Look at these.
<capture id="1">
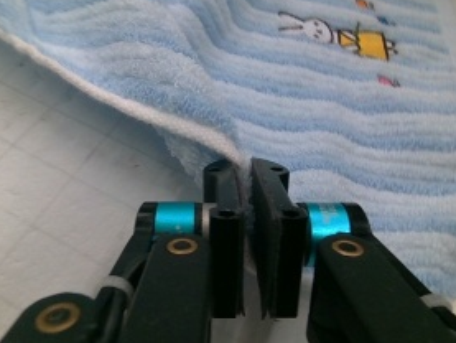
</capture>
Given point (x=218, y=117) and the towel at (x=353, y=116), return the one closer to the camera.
Point (x=218, y=117).
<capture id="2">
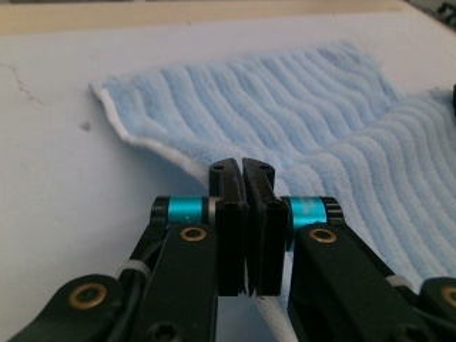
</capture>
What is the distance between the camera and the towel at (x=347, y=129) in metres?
0.223 m.
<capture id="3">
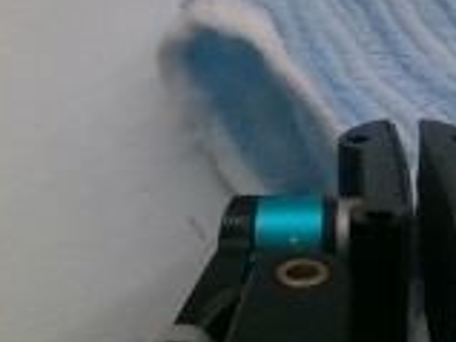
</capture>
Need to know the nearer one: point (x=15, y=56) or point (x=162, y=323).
Point (x=162, y=323).
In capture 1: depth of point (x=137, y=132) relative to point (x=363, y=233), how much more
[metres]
0.045 m.
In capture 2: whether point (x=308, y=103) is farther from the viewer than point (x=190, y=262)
Yes.
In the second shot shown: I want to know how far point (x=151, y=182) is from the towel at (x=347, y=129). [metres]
0.145 m.
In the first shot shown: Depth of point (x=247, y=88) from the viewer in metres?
0.137 m.
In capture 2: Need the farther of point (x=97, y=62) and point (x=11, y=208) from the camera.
Point (x=97, y=62).
